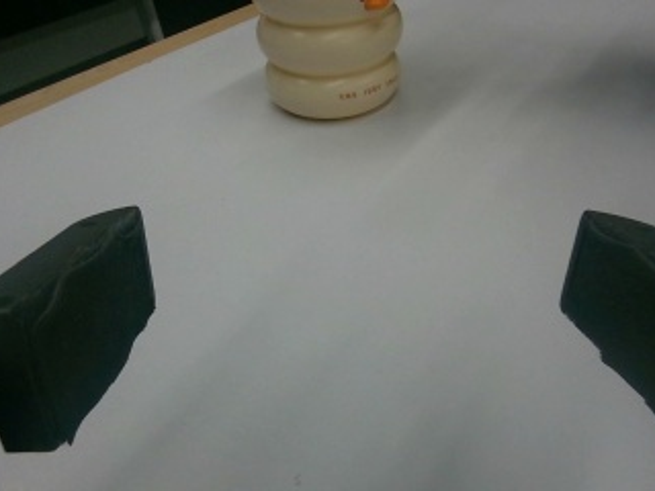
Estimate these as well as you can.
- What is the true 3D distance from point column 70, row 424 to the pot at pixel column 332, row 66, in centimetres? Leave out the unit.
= 27.0
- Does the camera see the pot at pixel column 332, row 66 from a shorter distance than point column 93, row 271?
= No.
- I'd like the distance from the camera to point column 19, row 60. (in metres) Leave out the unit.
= 1.457
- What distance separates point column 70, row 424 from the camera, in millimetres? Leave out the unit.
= 67
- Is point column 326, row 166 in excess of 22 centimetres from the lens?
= Yes.
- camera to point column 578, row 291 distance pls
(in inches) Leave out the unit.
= 3.3
